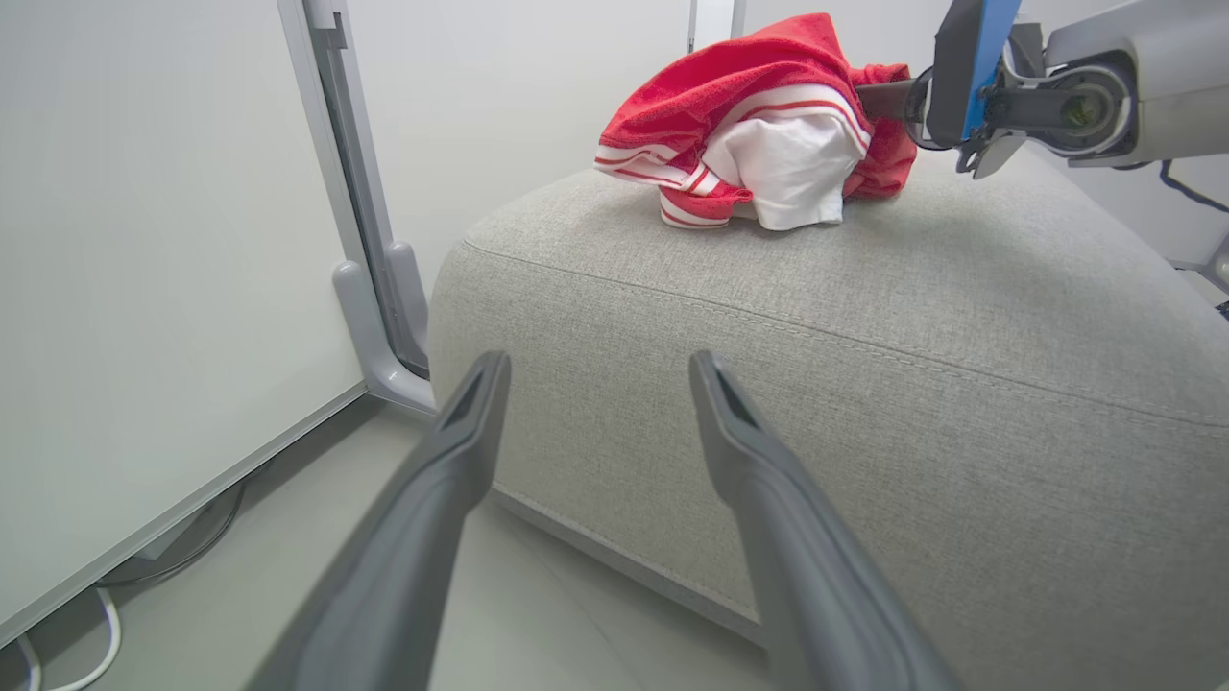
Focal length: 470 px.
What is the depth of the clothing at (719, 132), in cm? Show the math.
True size ≈ 16.8 cm
Opposite edges: (598, 150), (864, 112)
Size in the image = √((864 − 598)² + (150 − 112)²) = 269 px
Depth = focal length × true size / size in the image = 470 × 16.8 / 269 = 29.4 cm
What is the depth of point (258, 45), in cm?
43.0
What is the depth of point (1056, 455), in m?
0.204
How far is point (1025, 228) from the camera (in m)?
0.301
